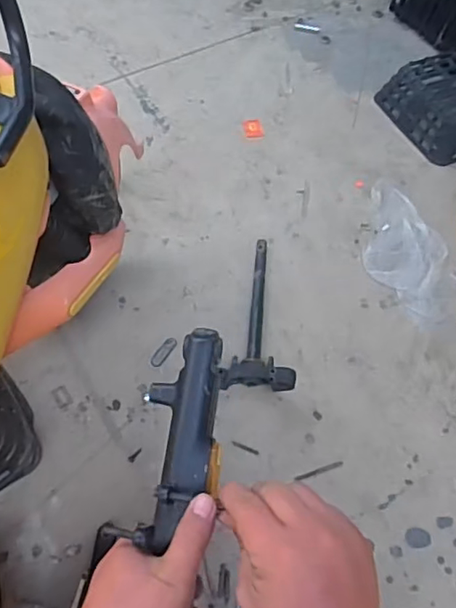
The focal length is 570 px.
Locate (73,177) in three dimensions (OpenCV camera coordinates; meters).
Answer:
(-0.196, -0.161, 0.704)

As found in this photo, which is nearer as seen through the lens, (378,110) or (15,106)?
(15,106)

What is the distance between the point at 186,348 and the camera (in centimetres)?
46.9

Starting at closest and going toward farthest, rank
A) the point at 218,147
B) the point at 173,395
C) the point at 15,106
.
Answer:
the point at 173,395, the point at 15,106, the point at 218,147

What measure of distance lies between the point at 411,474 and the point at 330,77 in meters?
1.141

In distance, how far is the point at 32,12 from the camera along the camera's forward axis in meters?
1.673

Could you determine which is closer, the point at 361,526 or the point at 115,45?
the point at 361,526

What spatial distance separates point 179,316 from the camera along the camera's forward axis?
3.847 ft

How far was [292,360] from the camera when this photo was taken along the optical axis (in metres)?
1.139

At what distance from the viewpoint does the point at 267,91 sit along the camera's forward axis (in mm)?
1600

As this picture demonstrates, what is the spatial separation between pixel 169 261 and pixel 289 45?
2.959ft

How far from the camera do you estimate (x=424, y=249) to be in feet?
4.298

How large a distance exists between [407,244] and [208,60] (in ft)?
2.690

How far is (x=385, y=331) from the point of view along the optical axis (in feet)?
3.923

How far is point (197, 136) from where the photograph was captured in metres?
1.463

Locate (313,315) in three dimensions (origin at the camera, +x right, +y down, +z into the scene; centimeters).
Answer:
(17.7, 2.3, 120.7)

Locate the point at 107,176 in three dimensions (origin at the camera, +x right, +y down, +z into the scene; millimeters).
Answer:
(-159, -169, 733)

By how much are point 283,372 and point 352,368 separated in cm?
18.2

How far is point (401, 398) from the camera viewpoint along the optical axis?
3.650ft

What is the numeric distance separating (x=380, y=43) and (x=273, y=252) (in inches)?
37.00

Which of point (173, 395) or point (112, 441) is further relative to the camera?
point (112, 441)

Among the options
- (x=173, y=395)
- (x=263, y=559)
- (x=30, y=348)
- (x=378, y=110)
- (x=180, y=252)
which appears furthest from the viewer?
(x=378, y=110)

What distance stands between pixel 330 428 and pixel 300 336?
0.200 meters
